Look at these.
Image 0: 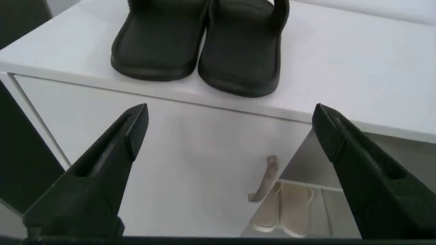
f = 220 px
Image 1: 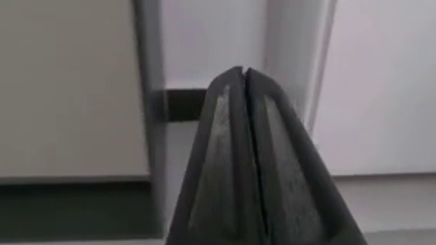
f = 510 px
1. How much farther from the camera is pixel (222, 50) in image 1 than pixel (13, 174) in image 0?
288 millimetres
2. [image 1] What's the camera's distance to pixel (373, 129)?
563 millimetres
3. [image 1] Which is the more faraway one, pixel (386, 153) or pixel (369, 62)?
Pixel (386, 153)
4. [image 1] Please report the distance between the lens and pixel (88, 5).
433 millimetres
